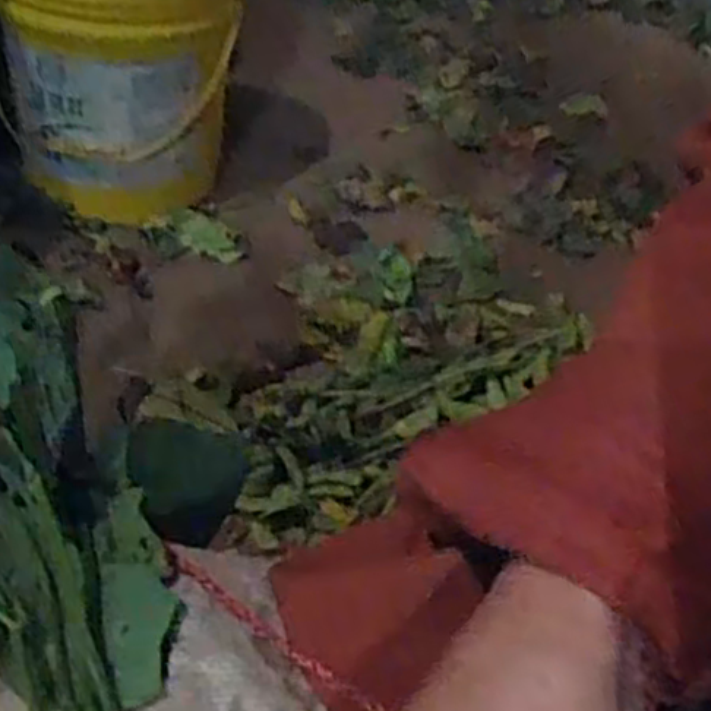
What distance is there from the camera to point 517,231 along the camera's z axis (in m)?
1.188

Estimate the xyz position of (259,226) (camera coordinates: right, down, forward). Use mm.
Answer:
(-114, -154, 1260)

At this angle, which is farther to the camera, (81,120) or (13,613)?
(81,120)

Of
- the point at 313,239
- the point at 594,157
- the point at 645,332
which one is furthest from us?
the point at 594,157

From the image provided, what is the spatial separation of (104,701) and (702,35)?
1540mm

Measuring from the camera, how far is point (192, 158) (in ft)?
3.711

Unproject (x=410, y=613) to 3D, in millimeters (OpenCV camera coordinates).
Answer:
(16, 76, 311)

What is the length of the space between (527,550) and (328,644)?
96 mm

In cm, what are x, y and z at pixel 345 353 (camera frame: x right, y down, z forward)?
(-0.9, -0.2, 98.5)

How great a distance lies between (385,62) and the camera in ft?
5.791

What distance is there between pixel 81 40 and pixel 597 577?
0.956m

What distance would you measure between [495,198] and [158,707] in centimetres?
101.2

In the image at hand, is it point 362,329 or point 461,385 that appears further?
point 362,329

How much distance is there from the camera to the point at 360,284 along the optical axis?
1035mm

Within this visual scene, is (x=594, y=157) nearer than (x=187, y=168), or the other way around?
(x=187, y=168)

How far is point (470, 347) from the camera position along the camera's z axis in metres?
1.020

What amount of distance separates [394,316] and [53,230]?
0.392m

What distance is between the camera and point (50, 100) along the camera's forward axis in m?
1.104

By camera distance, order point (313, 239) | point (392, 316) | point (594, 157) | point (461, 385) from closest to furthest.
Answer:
point (461, 385)
point (392, 316)
point (313, 239)
point (594, 157)

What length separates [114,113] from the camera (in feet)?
3.564

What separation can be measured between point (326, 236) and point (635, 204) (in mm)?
360

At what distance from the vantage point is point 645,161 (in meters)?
1.251

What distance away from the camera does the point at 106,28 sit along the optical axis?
3.429 feet
